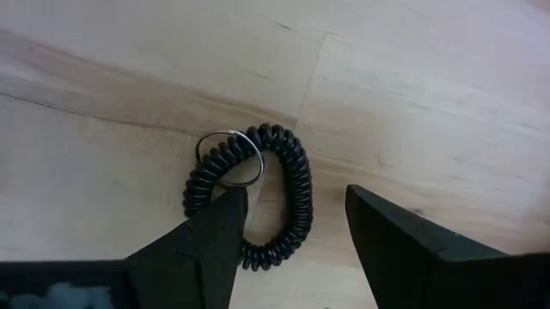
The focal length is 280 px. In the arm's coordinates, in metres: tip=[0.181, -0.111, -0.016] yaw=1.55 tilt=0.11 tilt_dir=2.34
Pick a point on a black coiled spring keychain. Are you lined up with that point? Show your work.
Black coiled spring keychain: at (297, 190)
Spot straight below the gripper: (300, 199)
Offset right in the picture ≈ -0.003 m
Offset up in the picture ≈ 0.006 m
Picture right, in the arm's axes = (cos(yaw), sin(yaw)) = (cos(1.55), sin(1.55)) = (0.021, 1.000)
Picture up, in the arm's axes = (-sin(yaw), cos(yaw)) = (-1.000, 0.021)
Move = offset right × picture right + offset up × picture up = -0.003 × (0.021, 1.000) + 0.006 × (-1.000, 0.021) = (-0.006, -0.003) m
New position = tip + move = (0.181, -0.111) + (-0.006, -0.003) = (0.175, -0.114) m
Length of the move = √((-0.006)² + (-0.003)²) = 0.007 m
Lined up (within 0.02 m)? 0.007 < 0.02, so yes
